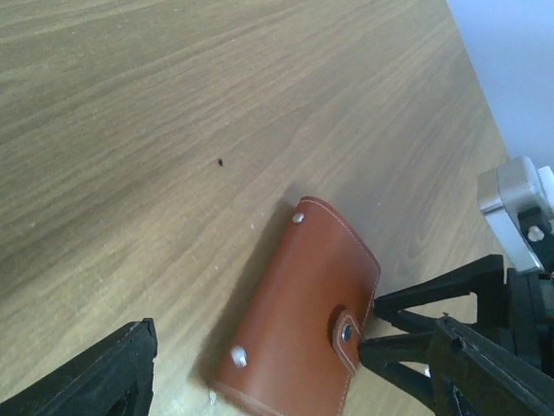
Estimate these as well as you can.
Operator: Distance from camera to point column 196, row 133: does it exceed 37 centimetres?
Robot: no
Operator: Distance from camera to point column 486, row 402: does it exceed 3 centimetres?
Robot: yes
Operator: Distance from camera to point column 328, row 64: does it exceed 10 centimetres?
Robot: yes
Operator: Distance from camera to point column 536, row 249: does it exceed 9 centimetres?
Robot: yes
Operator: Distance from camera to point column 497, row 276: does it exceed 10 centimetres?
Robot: yes
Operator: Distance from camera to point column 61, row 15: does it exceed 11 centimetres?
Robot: yes
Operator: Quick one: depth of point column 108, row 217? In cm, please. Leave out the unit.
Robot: 14.8
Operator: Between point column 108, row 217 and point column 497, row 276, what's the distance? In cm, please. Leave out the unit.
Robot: 19.3
